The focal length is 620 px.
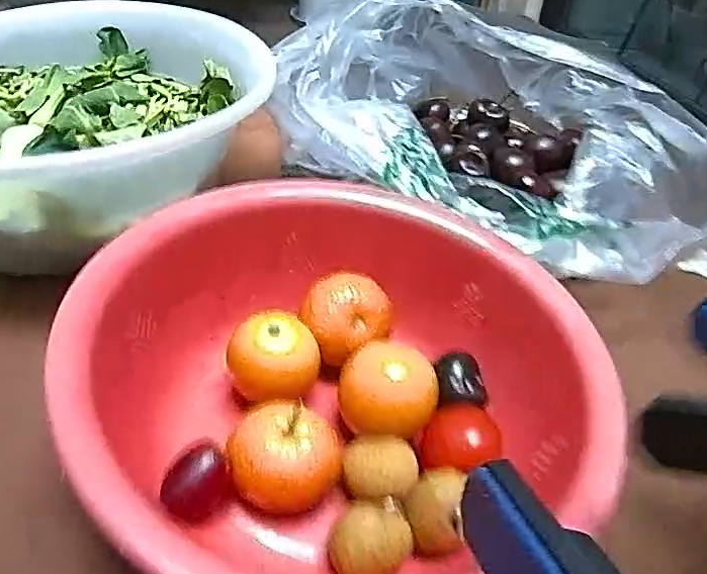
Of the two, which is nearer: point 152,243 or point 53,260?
point 152,243

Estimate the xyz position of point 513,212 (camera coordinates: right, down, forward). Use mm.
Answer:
(78, -35, 294)

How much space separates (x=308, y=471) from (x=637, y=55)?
2828 millimetres

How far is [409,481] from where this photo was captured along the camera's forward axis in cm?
21.1

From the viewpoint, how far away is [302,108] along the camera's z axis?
30.9 cm

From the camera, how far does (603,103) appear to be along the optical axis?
35.8 cm

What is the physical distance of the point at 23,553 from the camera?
176 millimetres

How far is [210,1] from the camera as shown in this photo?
1.99m

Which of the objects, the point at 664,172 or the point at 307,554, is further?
the point at 664,172

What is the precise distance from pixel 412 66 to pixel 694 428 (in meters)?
0.28

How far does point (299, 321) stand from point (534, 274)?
0.322 feet

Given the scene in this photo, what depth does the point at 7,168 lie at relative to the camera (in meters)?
0.20

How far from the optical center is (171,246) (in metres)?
0.23

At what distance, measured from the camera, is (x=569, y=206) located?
0.31m

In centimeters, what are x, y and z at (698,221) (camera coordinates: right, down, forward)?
(19.6, -3.5, 31.2)

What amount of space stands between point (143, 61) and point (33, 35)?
3.10 inches

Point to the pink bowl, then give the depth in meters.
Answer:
(129, 369), 0.209 meters

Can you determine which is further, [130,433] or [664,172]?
[664,172]
